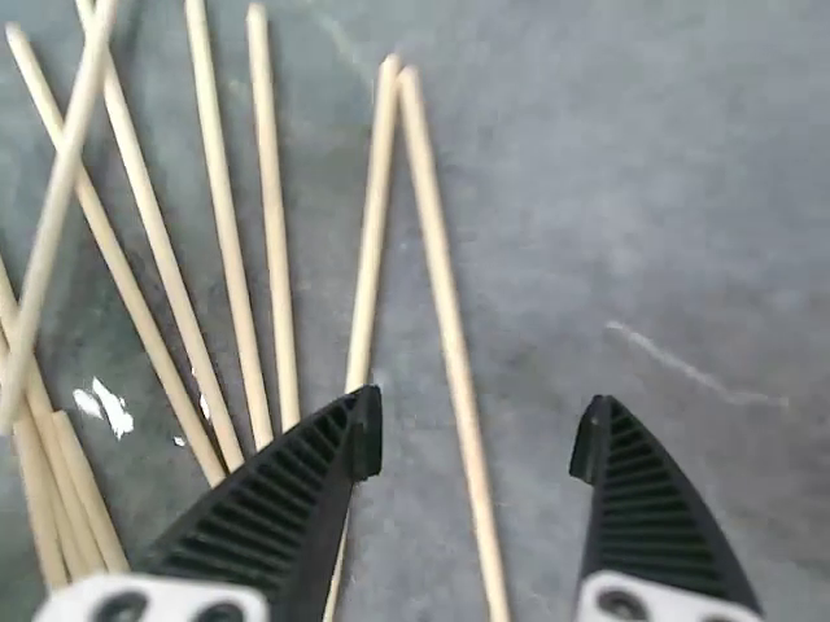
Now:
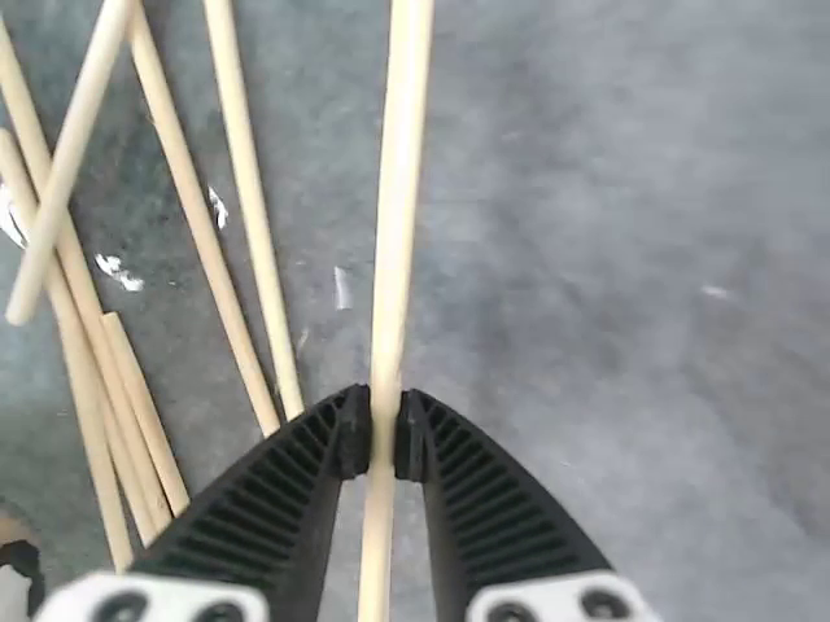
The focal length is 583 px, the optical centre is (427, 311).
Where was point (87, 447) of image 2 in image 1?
[41, 544]
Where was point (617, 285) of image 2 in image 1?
[507, 320]
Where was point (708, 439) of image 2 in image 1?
hidden
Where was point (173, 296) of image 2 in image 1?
[113, 387]
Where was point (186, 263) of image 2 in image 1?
[122, 355]
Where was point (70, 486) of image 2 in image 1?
[30, 590]
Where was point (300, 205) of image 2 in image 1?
[217, 289]
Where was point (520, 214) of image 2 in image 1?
[408, 269]
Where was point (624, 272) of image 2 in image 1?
[510, 307]
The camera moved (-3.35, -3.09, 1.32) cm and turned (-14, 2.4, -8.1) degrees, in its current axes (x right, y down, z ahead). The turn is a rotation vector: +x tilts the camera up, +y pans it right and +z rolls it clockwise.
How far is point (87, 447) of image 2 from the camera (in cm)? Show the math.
Same point in image 1: (41, 544)
Lens distortion: small
Without the rotation = (41, 544) rotated by (14, -2.4, 8.1) degrees = (8, 340)
Shift in y = 340 - 447 = -107 px
Pixels from centre = 340 - 311 = 29 px
Depth = (focal length * move down - pixels from centre * move ahead) / shift = (583 * (-3.09) - 29 * 1.32) / (-107) = (-1801.47 - 38.28) / (-107) = -1839.75 / (-107) = 17.2 cm
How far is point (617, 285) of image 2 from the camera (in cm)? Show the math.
Same point in image 1: (507, 320)
Lens distortion: small
Without the rotation = (507, 320) rotated by (14, -2.4, 8.1) degrees = (492, 186)
Shift in x = 492 - 617 = -125 px
Pixels from centre = 492 - 427 = 65 px
Depth = (focal length * move right - pixels from centre * move ahead) / shift = (583 * (-3.35) - 65 * 1.32) / (-125) = (-1953.05 - 85.8) / (-125) = -2038.85 / (-125) = 16.3 cm
